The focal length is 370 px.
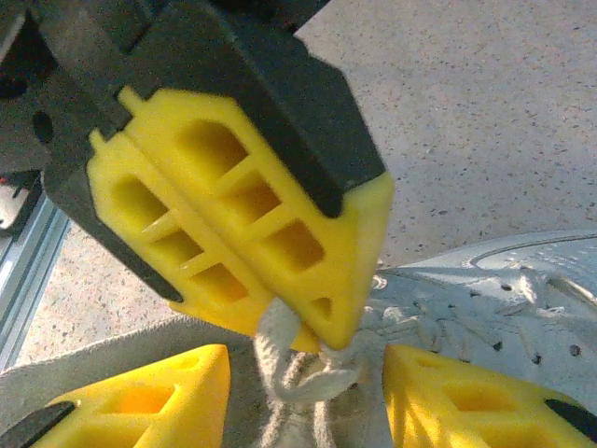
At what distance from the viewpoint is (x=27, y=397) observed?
0.120 m

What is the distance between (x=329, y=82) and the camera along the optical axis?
0.080 meters

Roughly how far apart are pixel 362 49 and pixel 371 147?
0.329 metres

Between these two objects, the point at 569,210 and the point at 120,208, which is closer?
the point at 120,208

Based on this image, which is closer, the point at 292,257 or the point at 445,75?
the point at 292,257

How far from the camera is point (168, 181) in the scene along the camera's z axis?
6.5cm

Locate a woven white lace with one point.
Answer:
(291, 372)

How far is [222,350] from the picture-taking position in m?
0.088

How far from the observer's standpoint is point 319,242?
0.214 ft

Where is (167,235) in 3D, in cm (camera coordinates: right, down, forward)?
(-2.8, 0.2, 7.6)

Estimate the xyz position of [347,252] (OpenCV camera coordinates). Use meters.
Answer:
(0.009, 0.004, 0.066)

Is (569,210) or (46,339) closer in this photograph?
(569,210)

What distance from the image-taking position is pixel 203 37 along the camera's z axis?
0.052 m

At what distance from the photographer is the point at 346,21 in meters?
0.407

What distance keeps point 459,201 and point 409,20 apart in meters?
0.245

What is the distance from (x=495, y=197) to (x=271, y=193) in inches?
8.47

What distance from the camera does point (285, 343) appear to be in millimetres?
72

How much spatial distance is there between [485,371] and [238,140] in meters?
0.067
